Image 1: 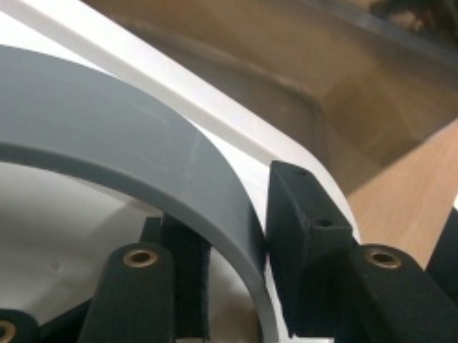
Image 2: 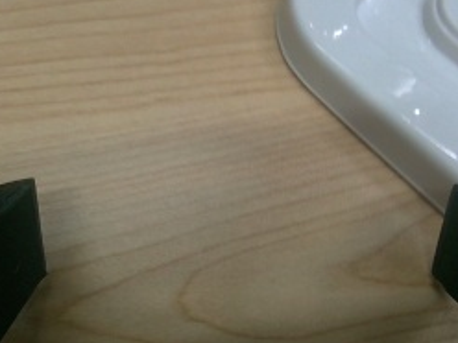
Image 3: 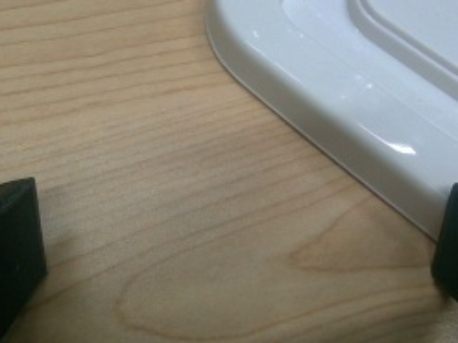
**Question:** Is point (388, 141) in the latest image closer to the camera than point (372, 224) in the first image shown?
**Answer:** yes

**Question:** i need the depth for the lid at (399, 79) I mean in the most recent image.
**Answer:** approx. 11.9 cm

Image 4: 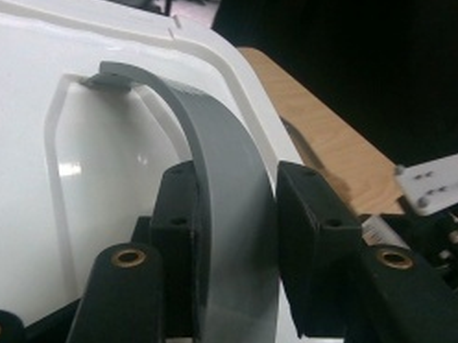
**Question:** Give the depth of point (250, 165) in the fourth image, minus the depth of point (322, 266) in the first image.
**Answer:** 2.4 cm

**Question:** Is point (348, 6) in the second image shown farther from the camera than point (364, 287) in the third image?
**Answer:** yes

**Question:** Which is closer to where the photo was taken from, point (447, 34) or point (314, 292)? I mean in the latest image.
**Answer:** point (314, 292)

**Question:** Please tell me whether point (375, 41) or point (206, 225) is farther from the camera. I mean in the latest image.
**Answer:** point (375, 41)

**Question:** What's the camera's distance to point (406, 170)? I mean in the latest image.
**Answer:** approx. 29.4 cm

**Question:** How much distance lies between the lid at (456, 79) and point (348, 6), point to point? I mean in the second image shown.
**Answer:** approx. 3.8 cm

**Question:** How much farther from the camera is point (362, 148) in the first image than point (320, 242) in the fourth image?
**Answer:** 24.8 cm

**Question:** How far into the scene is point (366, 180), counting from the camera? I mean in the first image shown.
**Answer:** approx. 30.7 cm

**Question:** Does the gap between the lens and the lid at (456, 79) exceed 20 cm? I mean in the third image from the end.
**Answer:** no

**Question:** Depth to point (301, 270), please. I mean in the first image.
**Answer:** approx. 8.0 cm

